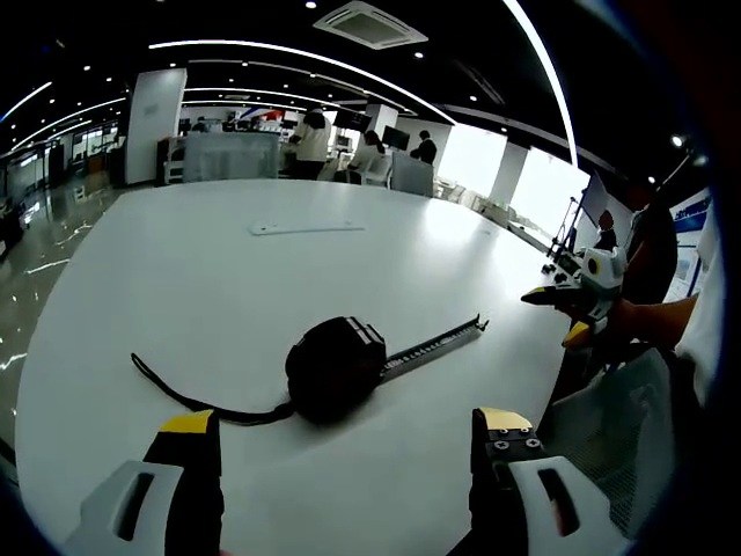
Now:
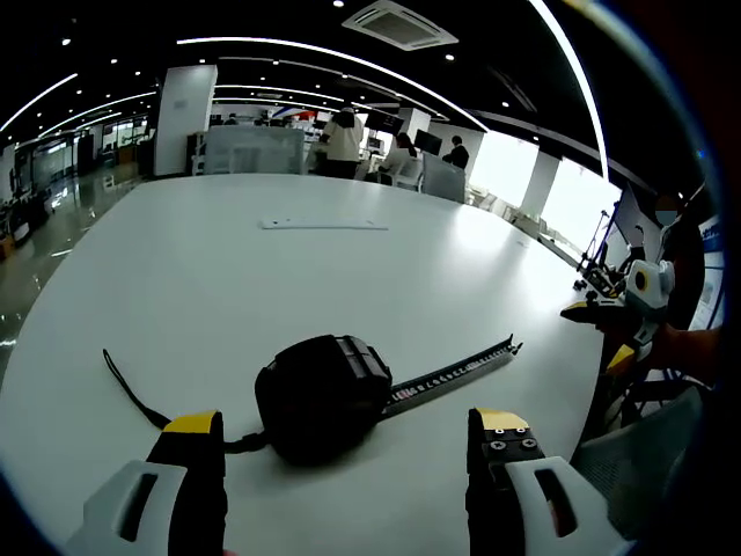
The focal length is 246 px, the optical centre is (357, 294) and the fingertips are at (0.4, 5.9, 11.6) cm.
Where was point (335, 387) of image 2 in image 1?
[351, 351]
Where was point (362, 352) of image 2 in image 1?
[365, 327]
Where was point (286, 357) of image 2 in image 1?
[312, 334]
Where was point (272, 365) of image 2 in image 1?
[301, 342]
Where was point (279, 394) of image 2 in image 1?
[309, 363]
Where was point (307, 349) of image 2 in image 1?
[326, 327]
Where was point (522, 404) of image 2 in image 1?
[493, 371]
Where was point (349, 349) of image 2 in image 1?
[356, 325]
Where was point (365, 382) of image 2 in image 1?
[370, 347]
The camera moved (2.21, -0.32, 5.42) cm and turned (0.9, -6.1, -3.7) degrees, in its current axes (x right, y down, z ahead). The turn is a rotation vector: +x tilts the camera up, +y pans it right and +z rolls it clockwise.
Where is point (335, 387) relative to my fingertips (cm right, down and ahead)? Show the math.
In image 1: (351, 351)
Lens distortion: small
Without the rotation = (351, 351) rotated by (-0.9, 6.1, 3.7) degrees = (373, 356)
Parallax in x = 373 − 335 = 38 px
Pixels from centre = 373 − 357 = 16 px
Depth = (focal length × move right − pixels from centre × move ahead) / parallax = (246 × 2.21 − 16 × 5.42) / 38 = (543.66 − 86.72) / 38 = 456.94 / 38 = 12.0 cm
Right of the camera ≈ -1.1 cm
Down from the camera ≈ 4.8 cm
Offset = (right, down, depth) − fingertips = (-1.1, 4.8, 12.0) − (0.4, 5.9, 11.6) = (-1.5, -1.1, 0.4) cm
Is that point where the fingertips would close? maybe
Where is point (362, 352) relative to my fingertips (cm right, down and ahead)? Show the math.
In image 1: (365, 327)
Lens distortion: small
Without the rotation = (365, 327) rotated by (-0.9, 6.1, 3.7) degrees = (389, 333)
Parallax in x = 389 − 362 = 27 px
Pixels from centre = 389 − 357 = 32 px
Depth = (focal length × move right − pixels from centre × move ahead) / parallax = (246 × 2.21 − 32 × 5.42) / 27 = (543.66 − 173.44) / 27 = 370.22 / 27 = 13.7 cm
Right of the camera = (x − centre x) × depth / focal length = (362 − 357) × 13.7 / 246 = 0.3 cm
Down from the camera = (y − centre y) × depth / focal length = (352 − 294) × 13.7 / 246 = 3.2 cm
Offset = (right, down, depth) − fingertips = (0.3, 3.2, 13.7) − (0.4, 5.9, 11.6) = (-0.1, -2.7, 2.1) cm
Is that point where the fingertips would close? no
